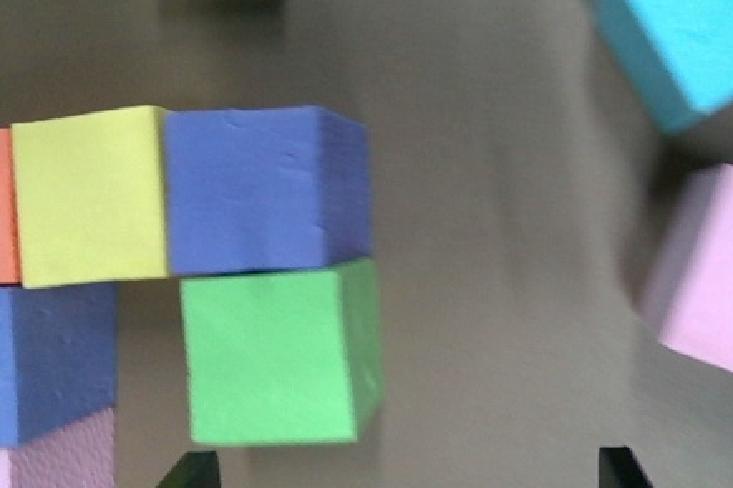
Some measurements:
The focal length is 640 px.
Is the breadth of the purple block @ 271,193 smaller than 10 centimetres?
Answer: Yes
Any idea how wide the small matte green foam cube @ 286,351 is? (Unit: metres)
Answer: Roughly 0.075 metres
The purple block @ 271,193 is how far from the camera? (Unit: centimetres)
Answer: Roughly 22.8 centimetres
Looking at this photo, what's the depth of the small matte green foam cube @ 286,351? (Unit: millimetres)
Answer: Roughly 228 millimetres
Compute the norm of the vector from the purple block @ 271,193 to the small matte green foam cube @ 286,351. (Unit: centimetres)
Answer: Roughly 5.6 centimetres
